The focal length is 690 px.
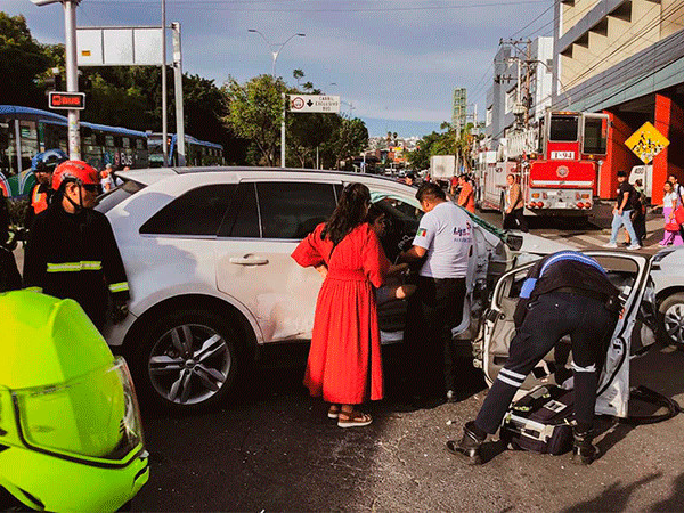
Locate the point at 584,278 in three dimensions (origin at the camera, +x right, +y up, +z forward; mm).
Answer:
(1423, -131, 4017)

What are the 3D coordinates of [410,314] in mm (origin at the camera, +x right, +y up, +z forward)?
(523, -436, 5194)

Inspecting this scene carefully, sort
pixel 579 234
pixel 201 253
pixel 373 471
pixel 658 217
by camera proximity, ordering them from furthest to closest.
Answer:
1. pixel 658 217
2. pixel 579 234
3. pixel 201 253
4. pixel 373 471

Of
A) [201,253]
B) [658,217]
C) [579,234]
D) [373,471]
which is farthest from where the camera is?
[658,217]

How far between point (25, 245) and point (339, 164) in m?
64.2

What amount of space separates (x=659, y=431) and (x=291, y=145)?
44296 millimetres

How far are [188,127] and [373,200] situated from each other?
58.3m

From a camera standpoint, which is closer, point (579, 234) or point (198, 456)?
point (198, 456)

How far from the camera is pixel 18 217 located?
651 inches

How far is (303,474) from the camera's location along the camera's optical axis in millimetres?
3981

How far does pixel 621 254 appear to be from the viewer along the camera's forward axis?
487cm

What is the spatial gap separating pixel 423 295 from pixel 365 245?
0.82m

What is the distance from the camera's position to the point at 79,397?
1669 mm

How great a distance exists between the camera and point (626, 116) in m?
38.6

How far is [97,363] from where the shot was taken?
1.78m

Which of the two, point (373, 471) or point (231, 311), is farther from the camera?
point (231, 311)

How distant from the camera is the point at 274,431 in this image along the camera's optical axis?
15.1ft

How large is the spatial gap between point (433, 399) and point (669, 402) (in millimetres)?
1738

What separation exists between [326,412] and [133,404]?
3.18 m

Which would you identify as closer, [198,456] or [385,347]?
[198,456]

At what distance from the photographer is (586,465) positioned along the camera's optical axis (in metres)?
4.15

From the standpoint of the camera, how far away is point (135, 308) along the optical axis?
14.9 ft

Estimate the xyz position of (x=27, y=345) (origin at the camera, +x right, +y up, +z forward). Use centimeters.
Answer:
(-74, -21, 163)
